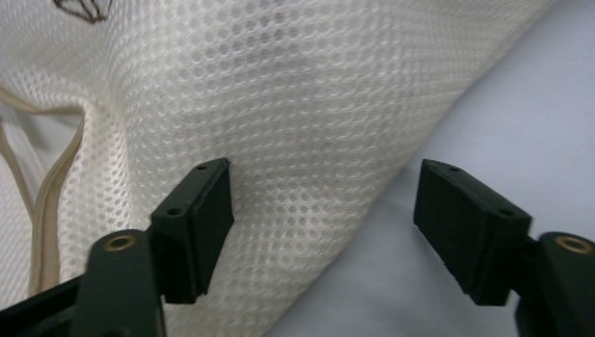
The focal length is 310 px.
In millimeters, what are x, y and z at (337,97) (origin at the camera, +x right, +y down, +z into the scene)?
(12, -21, 90)

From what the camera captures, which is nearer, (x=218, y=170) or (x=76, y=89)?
(x=218, y=170)

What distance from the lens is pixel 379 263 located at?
0.11m

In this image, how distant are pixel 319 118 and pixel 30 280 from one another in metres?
0.13

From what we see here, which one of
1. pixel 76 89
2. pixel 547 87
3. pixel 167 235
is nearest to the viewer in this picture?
pixel 167 235

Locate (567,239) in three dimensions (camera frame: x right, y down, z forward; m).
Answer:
(0.056, 0.015, 0.063)

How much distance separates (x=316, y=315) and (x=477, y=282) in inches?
2.31

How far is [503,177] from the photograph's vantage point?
0.12 metres

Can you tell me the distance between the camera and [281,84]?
0.09 metres

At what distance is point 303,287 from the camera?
0.10 meters

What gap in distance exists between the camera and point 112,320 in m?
0.05

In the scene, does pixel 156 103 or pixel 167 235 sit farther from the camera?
pixel 156 103

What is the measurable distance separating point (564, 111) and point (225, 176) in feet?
0.46

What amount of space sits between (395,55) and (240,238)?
74mm

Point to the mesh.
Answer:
(281, 91)

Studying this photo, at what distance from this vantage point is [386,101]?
97 millimetres

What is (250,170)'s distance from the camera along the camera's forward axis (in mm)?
97

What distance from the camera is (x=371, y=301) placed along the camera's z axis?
0.347 feet
